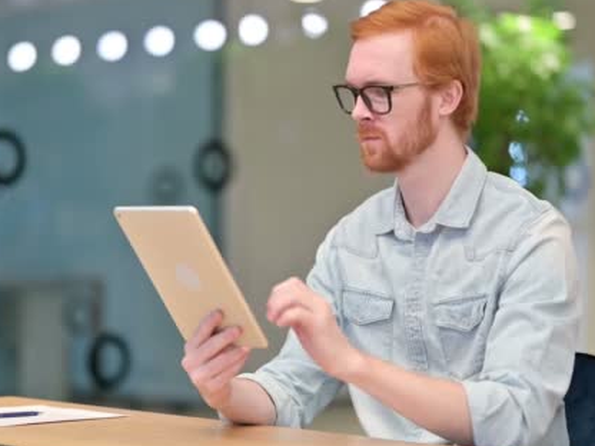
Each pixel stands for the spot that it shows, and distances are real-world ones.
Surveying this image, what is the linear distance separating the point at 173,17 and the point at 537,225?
4178mm

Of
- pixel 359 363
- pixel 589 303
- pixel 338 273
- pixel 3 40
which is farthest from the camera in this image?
pixel 589 303

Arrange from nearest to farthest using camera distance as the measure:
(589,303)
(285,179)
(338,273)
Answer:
(338,273) < (285,179) < (589,303)

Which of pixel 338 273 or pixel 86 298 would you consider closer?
pixel 338 273

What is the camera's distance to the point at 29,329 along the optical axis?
5.92 metres

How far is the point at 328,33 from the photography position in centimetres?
702

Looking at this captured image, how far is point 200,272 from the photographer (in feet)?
7.32

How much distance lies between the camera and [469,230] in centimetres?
256

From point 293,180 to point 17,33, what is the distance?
154 cm

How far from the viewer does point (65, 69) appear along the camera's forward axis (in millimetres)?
6082

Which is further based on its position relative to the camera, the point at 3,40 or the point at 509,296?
the point at 3,40

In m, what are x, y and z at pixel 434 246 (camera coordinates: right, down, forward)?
(0.21, 0.04, 2.59)

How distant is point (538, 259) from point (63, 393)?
388 centimetres

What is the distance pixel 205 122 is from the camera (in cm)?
660

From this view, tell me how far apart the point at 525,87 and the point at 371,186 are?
1036 millimetres

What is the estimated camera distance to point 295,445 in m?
2.21

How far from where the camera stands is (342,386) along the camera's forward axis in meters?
2.85

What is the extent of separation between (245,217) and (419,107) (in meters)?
4.20

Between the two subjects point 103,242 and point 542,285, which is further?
point 103,242

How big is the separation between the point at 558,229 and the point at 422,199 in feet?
0.77

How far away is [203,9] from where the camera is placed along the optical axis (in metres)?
6.58

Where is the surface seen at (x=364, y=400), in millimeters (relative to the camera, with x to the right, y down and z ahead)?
(108, 289, 2670)

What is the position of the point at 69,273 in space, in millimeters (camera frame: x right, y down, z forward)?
(-851, 189, 6100)
